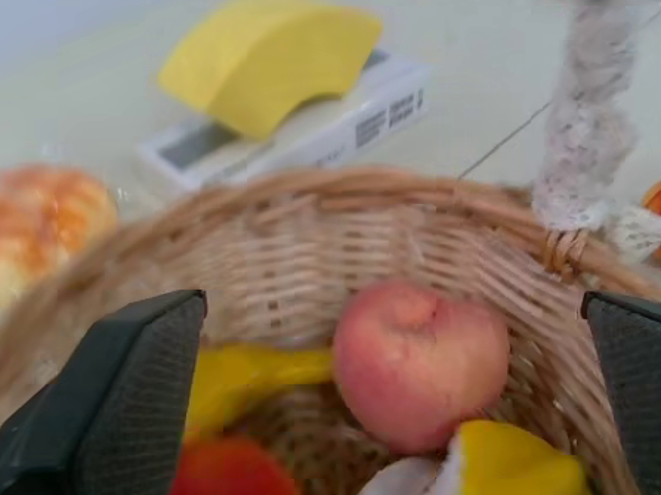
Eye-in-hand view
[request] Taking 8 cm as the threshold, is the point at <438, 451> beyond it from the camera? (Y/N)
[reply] Y.
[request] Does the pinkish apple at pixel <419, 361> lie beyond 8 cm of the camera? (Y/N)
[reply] Y.
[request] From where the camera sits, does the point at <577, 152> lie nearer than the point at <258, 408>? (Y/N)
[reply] Y.
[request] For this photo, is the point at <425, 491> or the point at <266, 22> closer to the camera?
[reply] point at <425, 491>
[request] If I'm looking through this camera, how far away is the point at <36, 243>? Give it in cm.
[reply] 29.6
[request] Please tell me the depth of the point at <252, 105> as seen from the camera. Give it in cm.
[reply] 31.9
